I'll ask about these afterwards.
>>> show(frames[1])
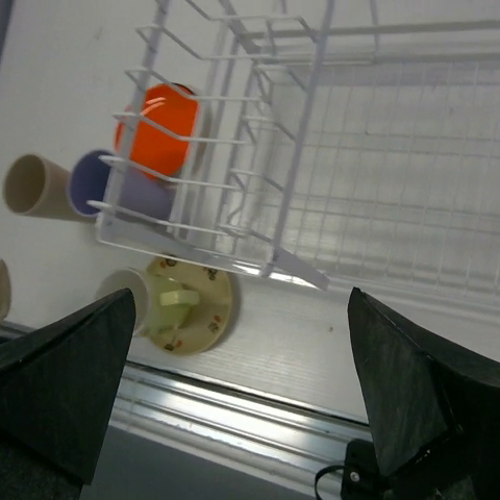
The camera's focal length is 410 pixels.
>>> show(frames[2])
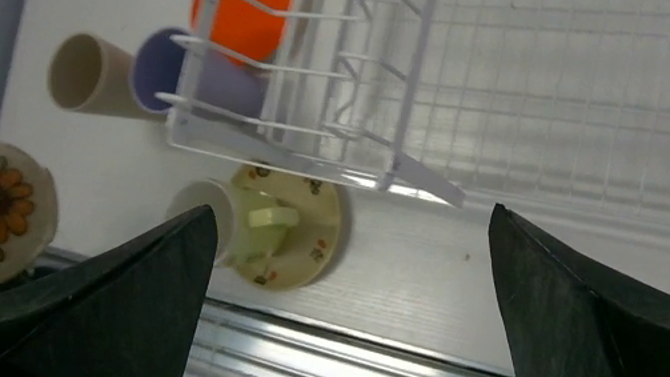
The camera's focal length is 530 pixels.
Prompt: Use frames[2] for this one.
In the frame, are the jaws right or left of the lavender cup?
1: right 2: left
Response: 1

